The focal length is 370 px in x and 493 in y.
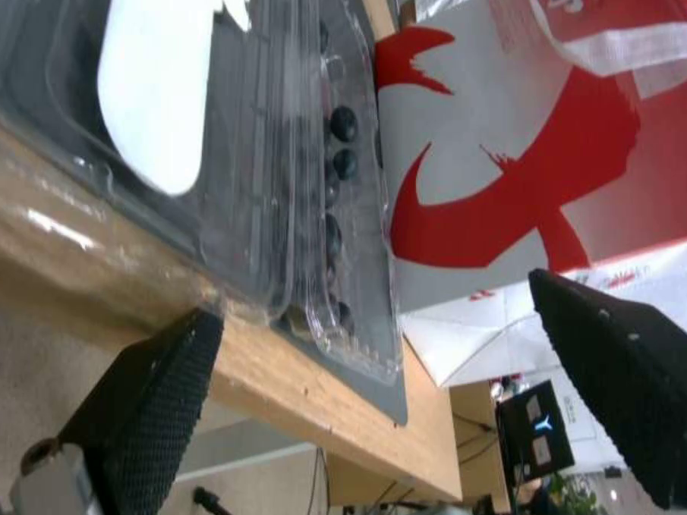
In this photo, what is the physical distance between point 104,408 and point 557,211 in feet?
1.030

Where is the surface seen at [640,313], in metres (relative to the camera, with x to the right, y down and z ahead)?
(0.070, 0.010, 0.086)

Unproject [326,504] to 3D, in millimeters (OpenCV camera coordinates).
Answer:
(-81, 844, 1655)

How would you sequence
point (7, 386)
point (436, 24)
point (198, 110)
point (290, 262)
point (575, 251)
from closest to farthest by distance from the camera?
point (198, 110)
point (290, 262)
point (575, 251)
point (436, 24)
point (7, 386)

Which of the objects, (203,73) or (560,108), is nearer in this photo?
(203,73)

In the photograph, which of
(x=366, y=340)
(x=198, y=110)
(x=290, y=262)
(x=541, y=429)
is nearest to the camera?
(x=198, y=110)

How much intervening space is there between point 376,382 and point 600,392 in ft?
0.621

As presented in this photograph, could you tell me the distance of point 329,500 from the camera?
5.409 feet

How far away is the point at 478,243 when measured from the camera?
313 millimetres

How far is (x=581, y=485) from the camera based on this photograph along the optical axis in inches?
174.90

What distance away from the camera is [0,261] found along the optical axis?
0.079 meters

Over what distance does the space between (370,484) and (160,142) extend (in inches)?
66.76

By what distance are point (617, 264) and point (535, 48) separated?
16.3 cm

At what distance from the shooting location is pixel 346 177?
0.799ft

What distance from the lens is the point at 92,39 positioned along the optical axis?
9.2cm

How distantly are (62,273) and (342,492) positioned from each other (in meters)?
1.737

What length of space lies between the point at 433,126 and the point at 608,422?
1.015 ft

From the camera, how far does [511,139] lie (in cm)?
32.5

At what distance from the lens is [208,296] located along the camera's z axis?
11.6 centimetres

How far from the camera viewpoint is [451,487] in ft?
1.548

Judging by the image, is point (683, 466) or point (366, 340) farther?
point (366, 340)

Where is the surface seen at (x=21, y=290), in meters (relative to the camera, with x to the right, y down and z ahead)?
(-0.077, 0.006, 0.086)

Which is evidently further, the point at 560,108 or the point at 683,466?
the point at 560,108
